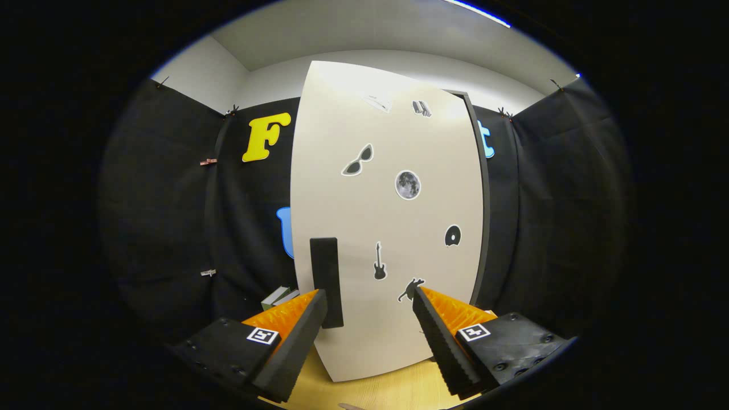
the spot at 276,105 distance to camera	80.9 centimetres
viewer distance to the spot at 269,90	85.8 centimetres
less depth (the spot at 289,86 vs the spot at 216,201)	the spot at 216,201
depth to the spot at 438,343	7.6 centimetres
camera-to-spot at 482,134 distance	82.5 centimetres
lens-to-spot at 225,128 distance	75.6 centimetres
